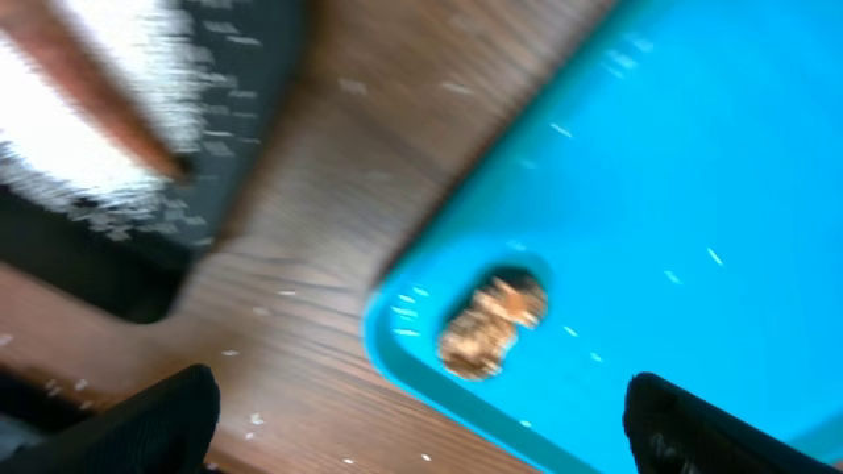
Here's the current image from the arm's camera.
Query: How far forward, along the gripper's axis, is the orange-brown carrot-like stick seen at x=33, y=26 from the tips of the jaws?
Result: About 5.3 inches along the axis.
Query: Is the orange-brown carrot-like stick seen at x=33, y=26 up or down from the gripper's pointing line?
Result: The gripper should go up.
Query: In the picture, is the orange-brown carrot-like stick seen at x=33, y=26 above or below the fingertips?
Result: In the picture, the orange-brown carrot-like stick seen at x=33, y=26 is above the fingertips.
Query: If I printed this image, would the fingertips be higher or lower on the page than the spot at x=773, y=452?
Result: In the image, the fingertips appear higher than the spot at x=773, y=452.
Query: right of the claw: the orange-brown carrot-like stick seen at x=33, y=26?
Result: Nope.
